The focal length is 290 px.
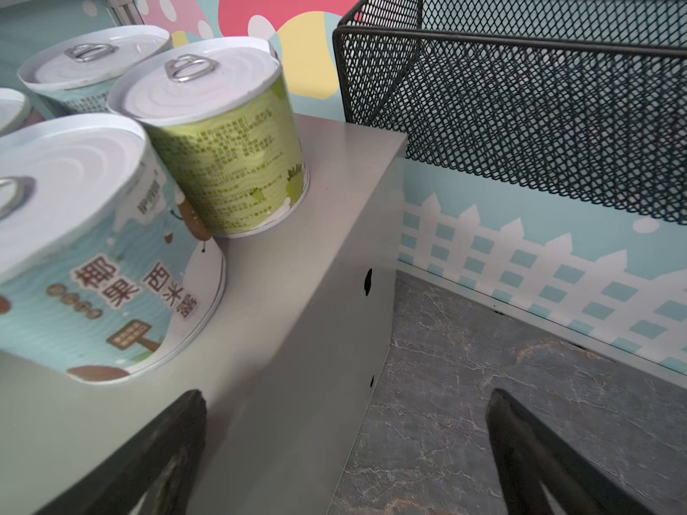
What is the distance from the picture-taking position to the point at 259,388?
11.0 cm

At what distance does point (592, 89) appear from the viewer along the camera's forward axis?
0.430 feet

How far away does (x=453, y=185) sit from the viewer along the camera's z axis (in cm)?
41.7

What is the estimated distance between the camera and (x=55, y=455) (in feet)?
0.330

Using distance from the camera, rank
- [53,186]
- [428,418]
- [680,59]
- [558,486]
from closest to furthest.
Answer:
[558,486] < [53,186] < [680,59] < [428,418]

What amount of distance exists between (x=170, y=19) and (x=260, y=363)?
0.612 metres

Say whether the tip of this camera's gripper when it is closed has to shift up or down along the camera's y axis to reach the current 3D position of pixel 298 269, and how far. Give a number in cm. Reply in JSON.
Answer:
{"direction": "up", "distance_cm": 4.2}

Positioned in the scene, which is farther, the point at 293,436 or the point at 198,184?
the point at 293,436

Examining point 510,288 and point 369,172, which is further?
point 510,288

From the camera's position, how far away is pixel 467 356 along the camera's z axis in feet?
1.478

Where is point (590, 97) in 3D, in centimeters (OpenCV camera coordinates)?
(11.9, -7.2, 13.4)

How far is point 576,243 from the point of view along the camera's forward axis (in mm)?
379

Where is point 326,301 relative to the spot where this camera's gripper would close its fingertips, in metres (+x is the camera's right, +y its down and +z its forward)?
(-0.008, -0.026, 0.049)

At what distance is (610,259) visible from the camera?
0.371 m

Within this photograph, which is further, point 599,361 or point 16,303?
point 599,361

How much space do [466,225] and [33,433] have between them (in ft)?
1.551

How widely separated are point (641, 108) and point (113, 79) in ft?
0.820

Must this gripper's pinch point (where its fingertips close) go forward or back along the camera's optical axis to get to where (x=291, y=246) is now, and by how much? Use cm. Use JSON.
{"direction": "forward", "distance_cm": 4.8}

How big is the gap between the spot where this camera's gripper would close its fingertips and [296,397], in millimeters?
59

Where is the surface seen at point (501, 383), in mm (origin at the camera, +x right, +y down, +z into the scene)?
(230, 171, 425)

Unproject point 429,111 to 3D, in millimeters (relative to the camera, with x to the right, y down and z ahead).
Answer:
(55, -87, 180)

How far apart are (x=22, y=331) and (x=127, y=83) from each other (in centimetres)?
10.6

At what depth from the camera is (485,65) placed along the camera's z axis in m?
0.144

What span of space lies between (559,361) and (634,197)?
1.189 ft

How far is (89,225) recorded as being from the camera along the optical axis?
75 mm

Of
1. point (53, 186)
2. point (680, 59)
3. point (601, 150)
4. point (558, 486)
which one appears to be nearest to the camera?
point (558, 486)

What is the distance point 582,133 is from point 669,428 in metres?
0.458
